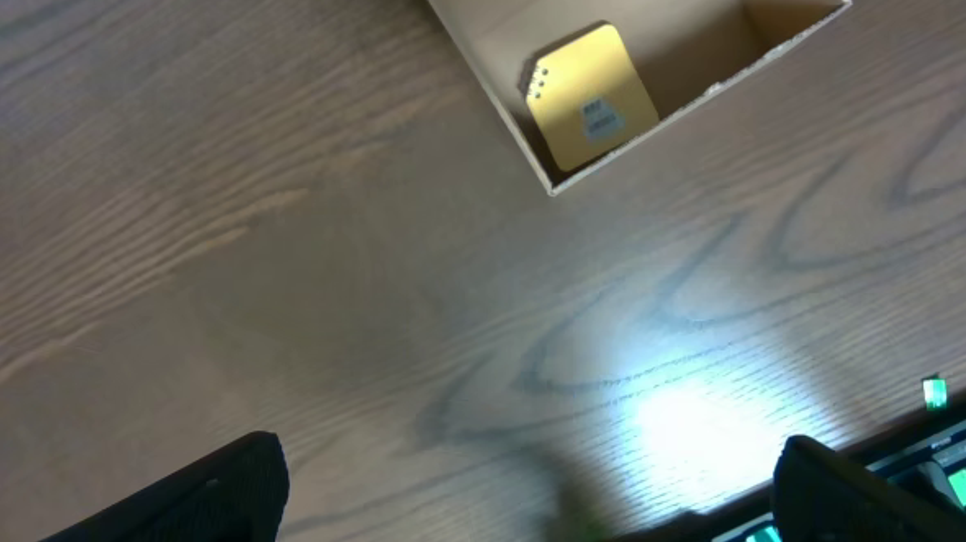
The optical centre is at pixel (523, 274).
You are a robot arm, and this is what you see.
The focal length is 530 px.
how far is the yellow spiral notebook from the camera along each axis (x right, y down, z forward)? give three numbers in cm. [4.6, -12.6, 38.2]
